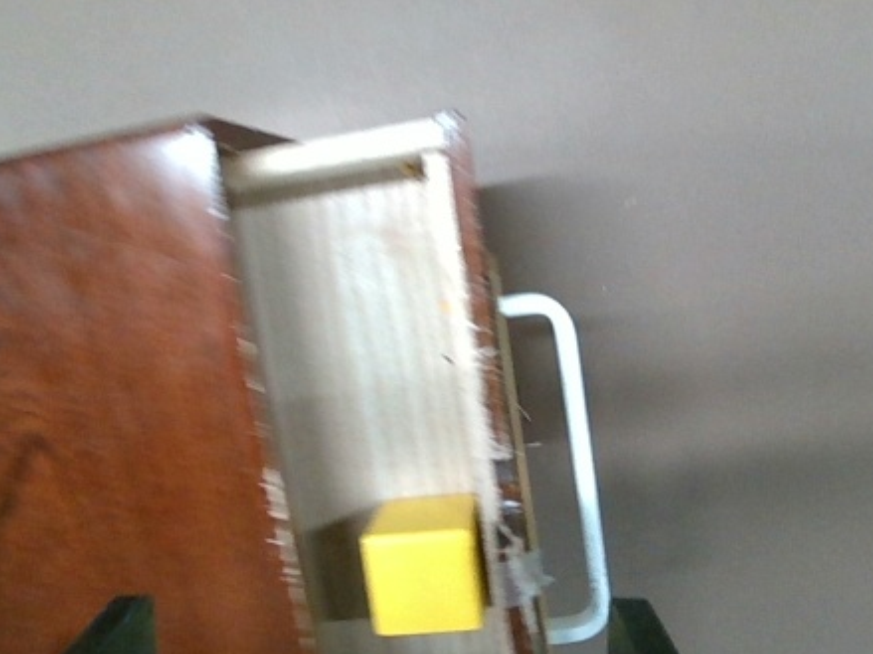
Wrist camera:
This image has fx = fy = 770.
Question: Does a 4.7 inches opening suffice to grasp the block across its width?
A) No
B) Yes
Answer: B)

Question: Checking: how far is the block from my camera right now?
A) 6 inches
B) 12 inches
Answer: B)

